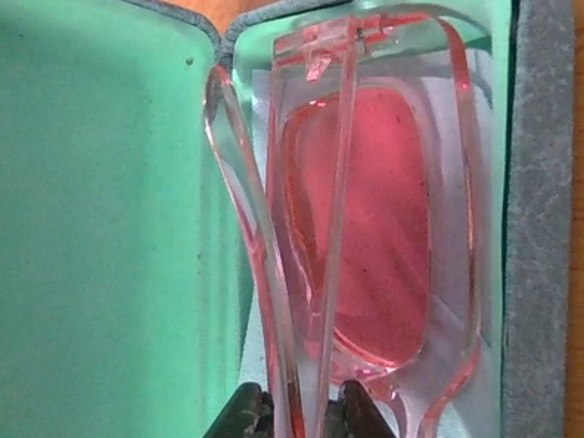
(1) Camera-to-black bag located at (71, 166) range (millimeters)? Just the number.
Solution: Not in view.
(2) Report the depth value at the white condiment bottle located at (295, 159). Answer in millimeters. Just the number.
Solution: Not in the image.
(3) Where along the depth axis is the spot at (202, 326), counting from the camera (millimeters)? Just the number.
Solution: 124
(4) Point to the green-lined lid, then give the depth in millimeters.
Solution: (28, 239), 96 mm
